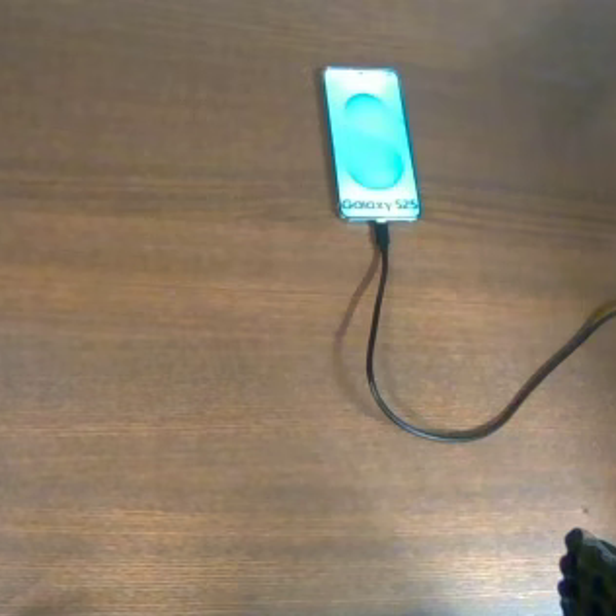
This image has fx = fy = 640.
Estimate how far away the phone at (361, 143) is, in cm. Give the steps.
Real size ≈ 6.8 cm
Edge pixels: (332, 147), (408, 139)
Apparent size = √((408 − 332)² + (147 − 139)²) = 76 px
Distance = focal length × real size ÷ apparent size = 640 × 6.8 ÷ 76 = 57.3 cm
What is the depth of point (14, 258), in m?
0.458
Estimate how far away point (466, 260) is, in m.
0.524
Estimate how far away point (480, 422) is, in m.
0.485
